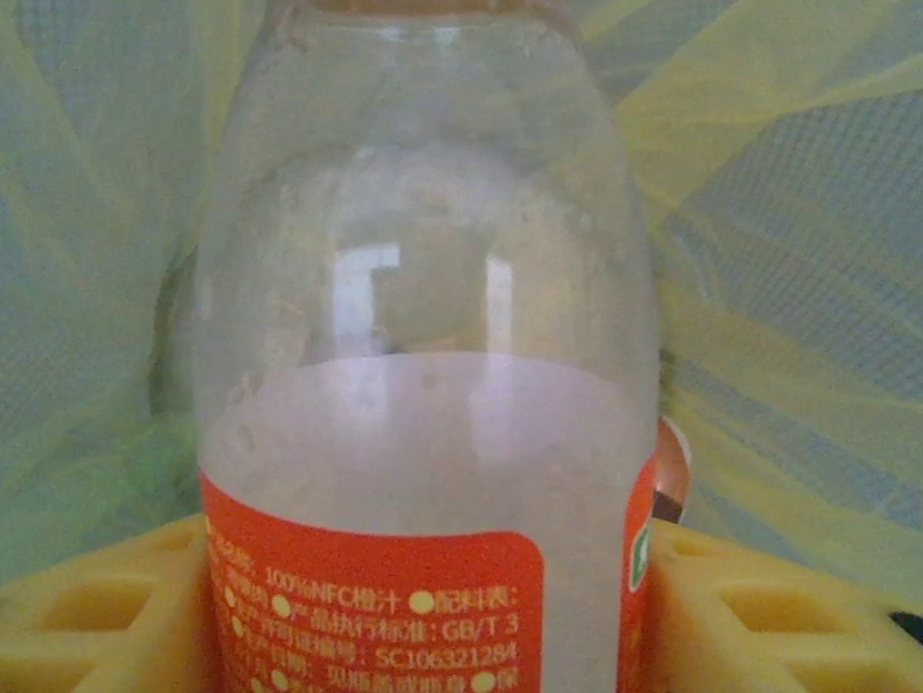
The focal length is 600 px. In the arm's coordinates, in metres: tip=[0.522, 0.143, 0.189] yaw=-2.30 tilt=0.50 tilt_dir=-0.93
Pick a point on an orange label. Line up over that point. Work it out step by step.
Orange label: at (323, 612)
Where the gripper would land: (439, 544)
Error right in the picture ≈ -0.015 m
Error up in the picture ≈ 0.006 m, ignoring height (the point only appears below the landing spot because of the viewpoint)
Picture right, in the arm's axes = (cos(yaw), sin(yaw)) = (cos(-2.30), sin(-2.30)) = (-0.666, -0.746)
Picture up, in the arm's axes = (-sin(yaw), cos(yaw)) = (0.746, -0.666)
Move = error right × picture right + error up × picture up = -0.015 × (-0.666, -0.746) + 0.006 × (0.746, -0.666) = (0.014, 0.007) m
Target = tip + move = (0.522, 0.143) + (0.014, 0.007) = (0.536, 0.150) m
Length of the move = √(0.014² + 0.007²) = 0.016 m
Lined up already (within 0.02 m)? 0.016 < 0.02, so yes
